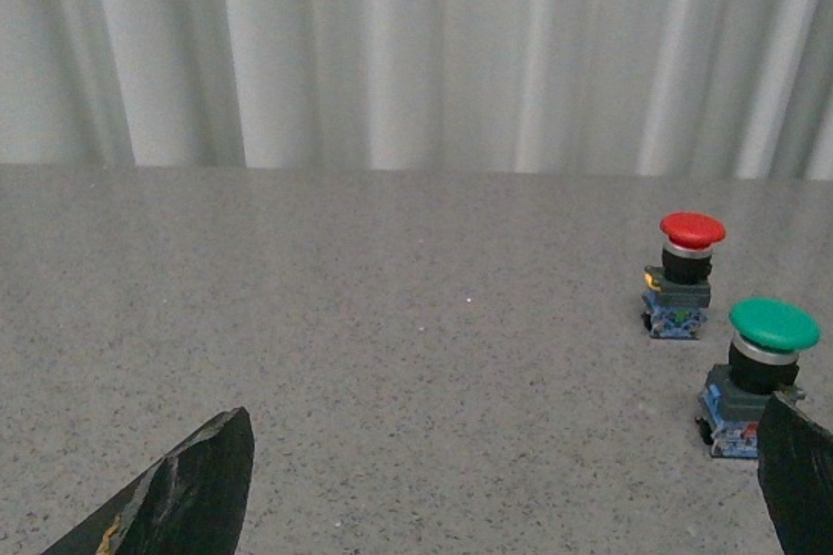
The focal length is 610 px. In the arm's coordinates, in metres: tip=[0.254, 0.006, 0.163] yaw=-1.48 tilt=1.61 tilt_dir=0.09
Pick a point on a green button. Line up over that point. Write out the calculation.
Green button: at (760, 379)
Where the gripper would land: below the image
Offset right in the image ≈ 0.139 m
Offset up in the image ≈ 0.146 m
Image right, in the arm's axes = (cos(yaw), sin(yaw)) = (cos(-1.48), sin(-1.48)) = (0.091, -0.996)
Image up, in the arm's axes = (-sin(yaw), cos(yaw)) = (0.996, 0.091)
Move = offset right · image right + offset up · image up = 0.139 · (0.091, -0.996) + 0.146 · (0.996, 0.091) = (0.158, -0.125) m
New position = tip + move = (0.254, 0.006) + (0.158, -0.125) = (0.412, -0.119) m
Length of the move = √(0.158² + (-0.125)²) = 0.201 m
Lined up before moving (within 0.02 m)? 0.201 ≥ 0.02, so no
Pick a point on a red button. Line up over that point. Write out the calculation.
Red button: at (684, 275)
Where the gripper would land: below the image
Offset right in the image ≈ 0.144 m
Offset up in the image ≈ 0.257 m
Image right, in the arm's axes = (cos(yaw), sin(yaw)) = (cos(-1.48), sin(-1.48)) = (0.091, -0.996)
Image up, in the arm's axes = (-sin(yaw), cos(yaw)) = (0.996, 0.091)
Move = offset right · image right + offset up · image up = 0.144 · (0.091, -0.996) + 0.257 · (0.996, 0.091) = (0.269, -0.120) m
New position = tip + move = (0.254, 0.006) + (0.269, -0.120) = (0.523, -0.114) m
Length of the move = √(0.269² + (-0.120)²) = 0.295 m
Lined up before moving (within 0.02 m)? 0.295 ≥ 0.02, so no
